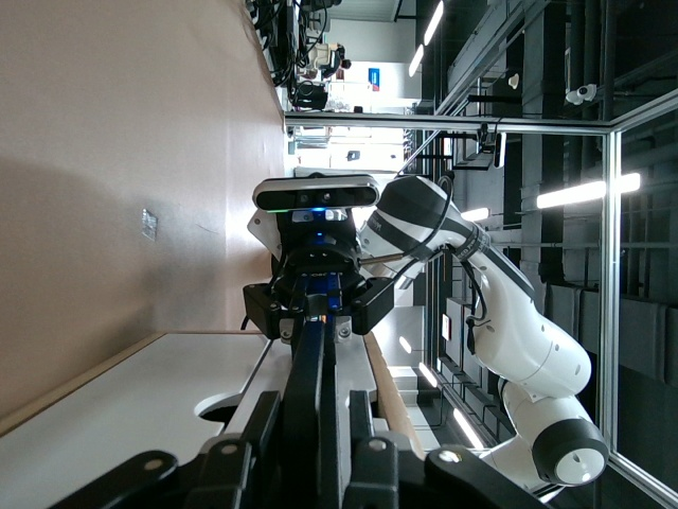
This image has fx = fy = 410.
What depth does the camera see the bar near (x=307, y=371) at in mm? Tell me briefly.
Approximately 171 millimeters.
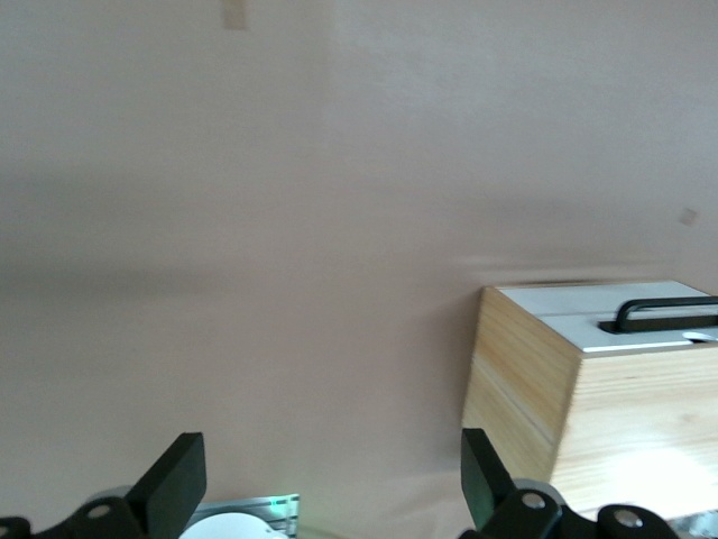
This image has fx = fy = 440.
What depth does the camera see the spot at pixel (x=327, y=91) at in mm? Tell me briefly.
Approximately 483 millimeters.
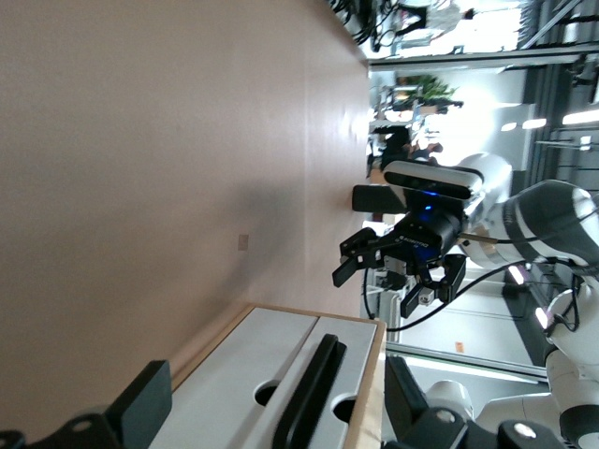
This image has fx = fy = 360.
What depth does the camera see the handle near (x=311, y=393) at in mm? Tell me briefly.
Approximately 327 millimeters.
